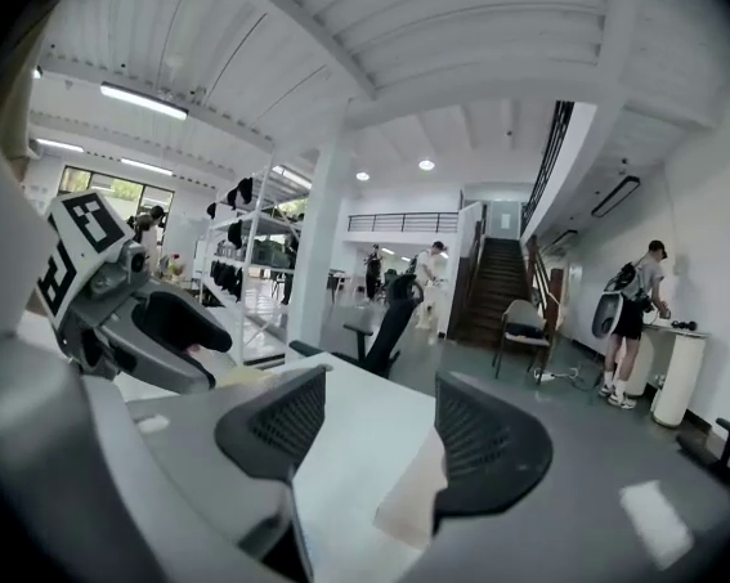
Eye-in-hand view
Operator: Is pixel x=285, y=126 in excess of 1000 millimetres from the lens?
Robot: yes
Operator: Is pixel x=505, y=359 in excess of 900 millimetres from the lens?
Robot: yes
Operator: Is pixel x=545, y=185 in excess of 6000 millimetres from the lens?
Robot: no
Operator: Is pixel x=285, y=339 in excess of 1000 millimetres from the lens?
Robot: yes
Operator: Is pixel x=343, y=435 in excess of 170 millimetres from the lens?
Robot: yes
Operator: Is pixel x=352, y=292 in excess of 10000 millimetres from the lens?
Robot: no
